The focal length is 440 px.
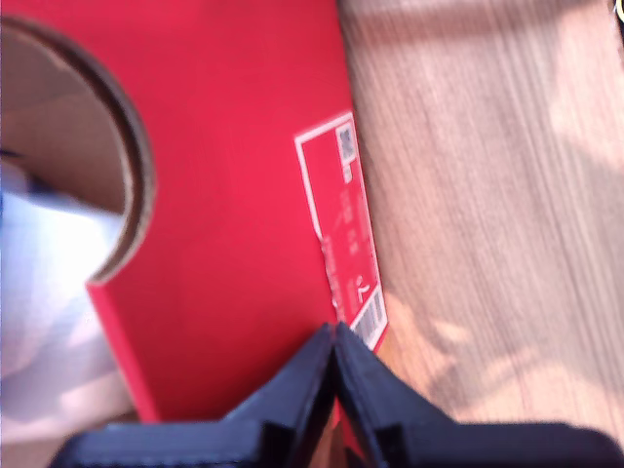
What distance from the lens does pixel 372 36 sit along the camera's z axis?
0.491 feet

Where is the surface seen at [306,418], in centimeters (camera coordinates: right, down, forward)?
(-0.3, 3.3, 8.3)

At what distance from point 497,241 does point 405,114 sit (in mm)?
55

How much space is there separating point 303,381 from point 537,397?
120mm

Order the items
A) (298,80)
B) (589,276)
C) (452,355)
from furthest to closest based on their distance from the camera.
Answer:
1. (452,355)
2. (589,276)
3. (298,80)

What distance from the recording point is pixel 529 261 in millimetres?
153

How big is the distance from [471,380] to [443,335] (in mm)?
22

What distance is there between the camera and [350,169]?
151 mm

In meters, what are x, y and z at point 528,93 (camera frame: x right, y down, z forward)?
(0.062, -0.046, 0.135)

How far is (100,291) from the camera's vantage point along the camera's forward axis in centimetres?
7.4

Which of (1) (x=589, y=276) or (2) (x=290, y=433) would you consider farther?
(1) (x=589, y=276)

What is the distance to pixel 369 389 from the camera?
9.1cm

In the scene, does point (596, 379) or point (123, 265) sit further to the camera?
point (596, 379)

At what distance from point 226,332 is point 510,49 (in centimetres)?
11.5

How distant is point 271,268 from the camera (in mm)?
110

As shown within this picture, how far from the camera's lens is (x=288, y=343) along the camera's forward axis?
0.380 feet

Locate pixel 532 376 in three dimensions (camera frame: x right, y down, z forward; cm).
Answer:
(8.0, 5.1, 16.9)

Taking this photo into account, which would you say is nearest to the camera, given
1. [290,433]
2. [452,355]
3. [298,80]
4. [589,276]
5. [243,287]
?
[290,433]

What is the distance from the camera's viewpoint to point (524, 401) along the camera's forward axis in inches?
6.87

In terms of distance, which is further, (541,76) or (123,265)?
(541,76)

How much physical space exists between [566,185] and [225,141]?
0.351ft

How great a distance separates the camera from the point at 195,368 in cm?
9.0

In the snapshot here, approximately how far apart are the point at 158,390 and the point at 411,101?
0.393ft
